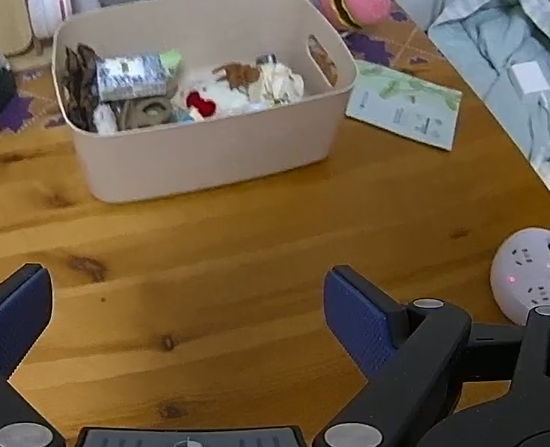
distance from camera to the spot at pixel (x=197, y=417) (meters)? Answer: 0.439 metres.
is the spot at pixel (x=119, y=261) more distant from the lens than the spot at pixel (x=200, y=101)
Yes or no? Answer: No.
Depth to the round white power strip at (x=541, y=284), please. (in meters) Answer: 0.515 metres.
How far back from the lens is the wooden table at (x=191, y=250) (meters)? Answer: 0.535 metres.
